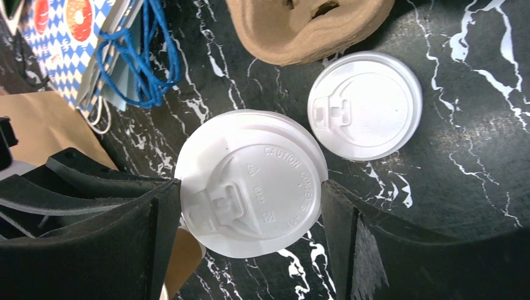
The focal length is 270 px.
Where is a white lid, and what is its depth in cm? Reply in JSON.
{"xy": [262, 162], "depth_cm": 13.9}
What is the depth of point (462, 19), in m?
0.196
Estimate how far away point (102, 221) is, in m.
0.085
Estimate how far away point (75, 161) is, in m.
0.214
